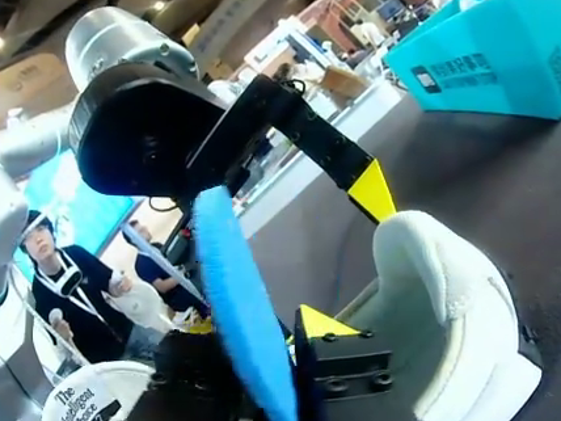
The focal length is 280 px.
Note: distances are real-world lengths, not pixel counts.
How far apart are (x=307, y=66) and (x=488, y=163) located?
1.563 meters

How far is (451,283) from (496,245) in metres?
0.147

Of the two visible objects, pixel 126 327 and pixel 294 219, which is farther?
pixel 126 327

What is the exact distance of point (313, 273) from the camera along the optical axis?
1.254ft

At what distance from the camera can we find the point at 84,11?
3.375 m

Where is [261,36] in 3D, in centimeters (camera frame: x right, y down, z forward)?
(-43.1, -421.9, 572.1)

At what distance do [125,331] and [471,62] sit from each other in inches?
59.85

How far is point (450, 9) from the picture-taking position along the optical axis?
16.00 inches

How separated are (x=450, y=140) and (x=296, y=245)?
323mm

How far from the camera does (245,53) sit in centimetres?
586.0

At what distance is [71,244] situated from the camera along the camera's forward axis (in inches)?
46.15

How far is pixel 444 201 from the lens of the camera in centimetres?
26.4

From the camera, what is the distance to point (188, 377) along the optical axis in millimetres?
67

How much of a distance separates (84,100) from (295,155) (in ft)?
3.913

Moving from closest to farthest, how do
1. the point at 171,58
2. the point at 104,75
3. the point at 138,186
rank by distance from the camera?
1. the point at 104,75
2. the point at 138,186
3. the point at 171,58

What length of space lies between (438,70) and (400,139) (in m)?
0.184

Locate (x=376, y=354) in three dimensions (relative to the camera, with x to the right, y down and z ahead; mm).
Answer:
(28, 42, 69)

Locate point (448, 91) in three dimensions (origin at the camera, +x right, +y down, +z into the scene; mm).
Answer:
(267, -186, 347)

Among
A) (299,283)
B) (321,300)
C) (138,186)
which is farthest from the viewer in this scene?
(299,283)

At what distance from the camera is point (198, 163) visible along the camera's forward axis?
152mm

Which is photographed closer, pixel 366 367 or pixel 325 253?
pixel 366 367

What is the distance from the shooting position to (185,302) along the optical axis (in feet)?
6.569

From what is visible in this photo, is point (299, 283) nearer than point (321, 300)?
No
